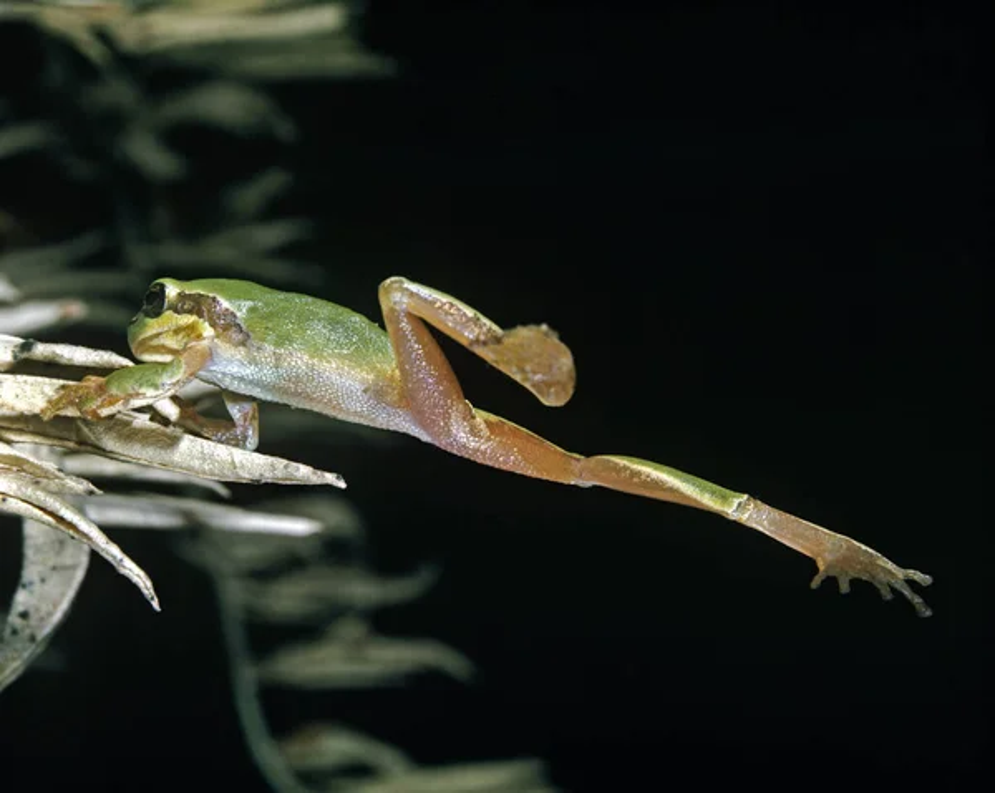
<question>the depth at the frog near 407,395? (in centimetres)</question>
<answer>19.6 centimetres from the camera.</answer>
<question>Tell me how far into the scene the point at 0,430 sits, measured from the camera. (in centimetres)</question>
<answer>Estimated at 17.9 centimetres.</answer>
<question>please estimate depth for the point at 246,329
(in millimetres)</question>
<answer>Roughly 193 millimetres from the viewpoint.</answer>
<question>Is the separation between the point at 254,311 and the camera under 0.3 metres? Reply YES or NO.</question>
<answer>YES</answer>
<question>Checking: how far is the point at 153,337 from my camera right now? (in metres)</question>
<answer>That's 0.197 metres.</answer>
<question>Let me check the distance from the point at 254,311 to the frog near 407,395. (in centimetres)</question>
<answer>Best guess: 2.2 centimetres.</answer>
